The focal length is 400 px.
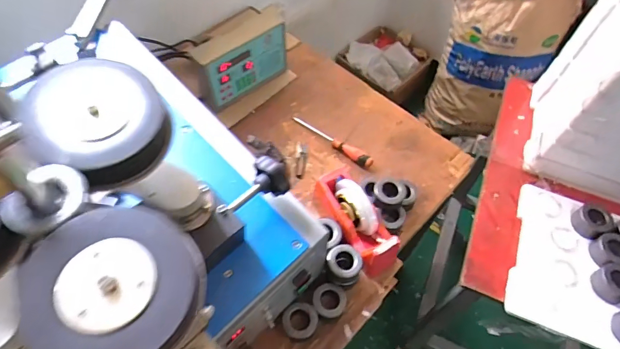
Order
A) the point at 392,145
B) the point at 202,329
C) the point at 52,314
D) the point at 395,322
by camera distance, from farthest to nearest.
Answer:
1. the point at 395,322
2. the point at 392,145
3. the point at 202,329
4. the point at 52,314

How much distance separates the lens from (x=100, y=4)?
0.70 metres

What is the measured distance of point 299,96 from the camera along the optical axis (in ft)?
3.21

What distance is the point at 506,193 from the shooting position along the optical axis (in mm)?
816

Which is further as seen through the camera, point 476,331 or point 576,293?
point 476,331

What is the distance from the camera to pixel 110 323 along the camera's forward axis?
307mm

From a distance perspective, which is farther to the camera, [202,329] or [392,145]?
[392,145]

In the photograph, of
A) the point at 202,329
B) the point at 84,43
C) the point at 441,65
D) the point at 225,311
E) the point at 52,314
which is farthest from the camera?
the point at 441,65

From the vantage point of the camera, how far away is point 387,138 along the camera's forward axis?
0.92 meters

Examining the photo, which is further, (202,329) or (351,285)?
(351,285)

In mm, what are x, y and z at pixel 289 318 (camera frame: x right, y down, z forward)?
(-35, 248, 682)

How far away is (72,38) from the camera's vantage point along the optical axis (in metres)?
0.65

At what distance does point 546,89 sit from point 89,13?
942 mm

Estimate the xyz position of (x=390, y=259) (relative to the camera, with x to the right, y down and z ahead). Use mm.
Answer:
(151, 158, 740)

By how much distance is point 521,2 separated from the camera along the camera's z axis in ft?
4.01

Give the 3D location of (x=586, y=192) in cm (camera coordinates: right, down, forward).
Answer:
(55.2, 3.6, 79.3)

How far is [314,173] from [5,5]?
25.83 inches

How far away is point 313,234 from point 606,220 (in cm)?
55.6

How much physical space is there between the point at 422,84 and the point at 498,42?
0.42 m

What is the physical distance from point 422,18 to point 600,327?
53.21 inches

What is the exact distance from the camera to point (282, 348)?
682 mm

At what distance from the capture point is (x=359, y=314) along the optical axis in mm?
714

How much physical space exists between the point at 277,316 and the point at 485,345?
3.189ft
